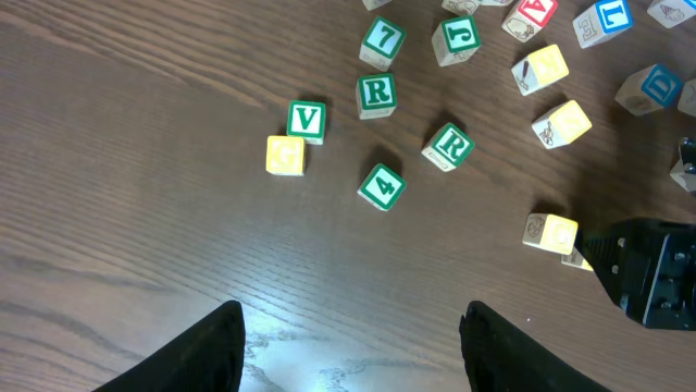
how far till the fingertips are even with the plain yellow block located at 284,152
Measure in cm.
20.9 cm

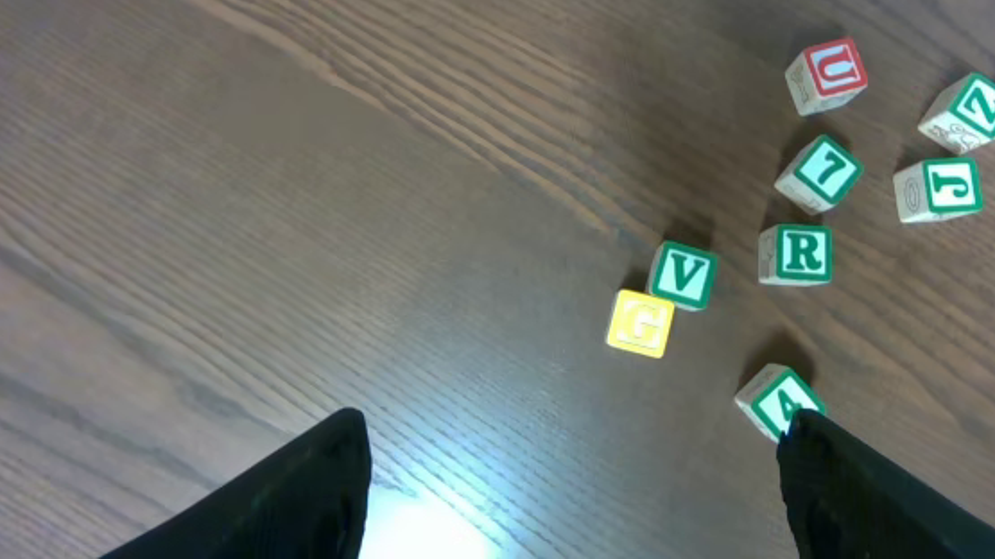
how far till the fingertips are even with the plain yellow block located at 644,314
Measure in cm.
18.5 cm

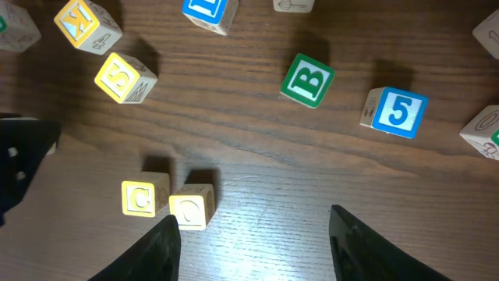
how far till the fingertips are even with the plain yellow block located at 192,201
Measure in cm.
9.2 cm

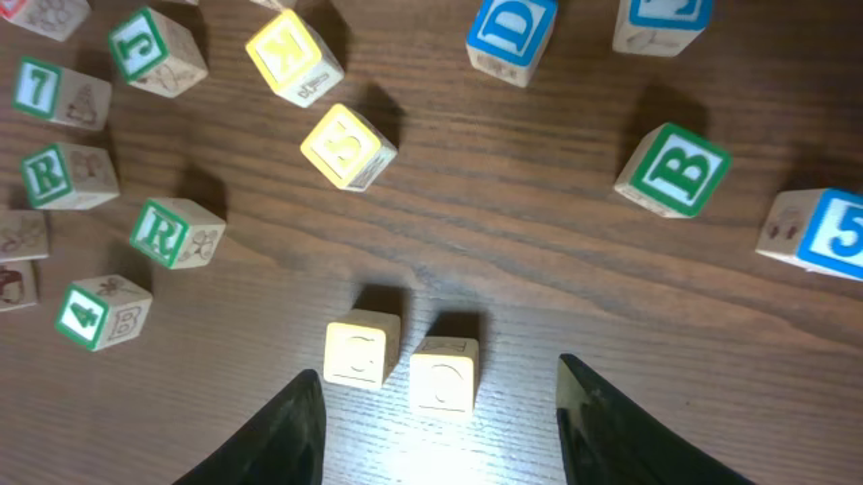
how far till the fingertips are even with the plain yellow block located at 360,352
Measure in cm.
9.7 cm

